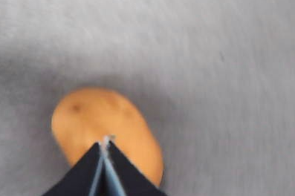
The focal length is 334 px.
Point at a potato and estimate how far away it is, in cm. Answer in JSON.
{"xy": [94, 120], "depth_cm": 21.6}
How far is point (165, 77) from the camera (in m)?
0.294
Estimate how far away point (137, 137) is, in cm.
21.9
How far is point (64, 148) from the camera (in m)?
0.225
